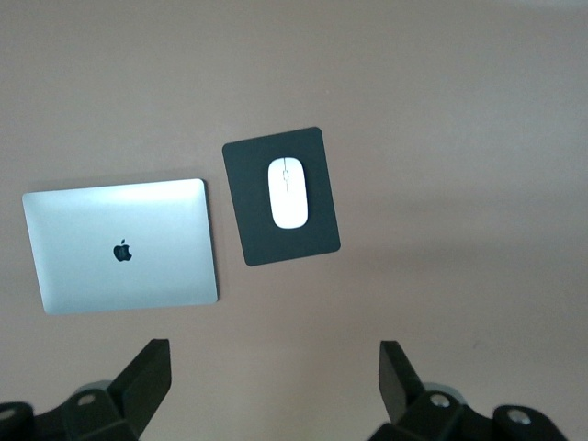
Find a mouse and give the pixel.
(289, 193)
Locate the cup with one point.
No cup visible.
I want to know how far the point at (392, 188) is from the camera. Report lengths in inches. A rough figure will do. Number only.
23
